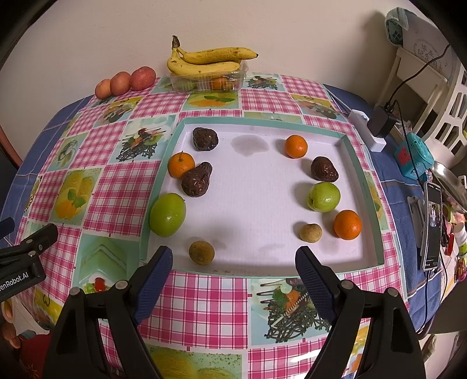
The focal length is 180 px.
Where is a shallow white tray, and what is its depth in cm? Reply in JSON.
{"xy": [262, 194], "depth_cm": 22.9}
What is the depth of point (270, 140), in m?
0.28
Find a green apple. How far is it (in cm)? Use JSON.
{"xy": [323, 196], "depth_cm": 19.3}
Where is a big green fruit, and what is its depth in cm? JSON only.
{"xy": [167, 215], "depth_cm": 17.8}
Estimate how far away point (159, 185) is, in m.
0.21
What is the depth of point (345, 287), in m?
0.06
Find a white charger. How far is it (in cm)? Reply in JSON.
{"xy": [375, 142], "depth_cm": 27.4}
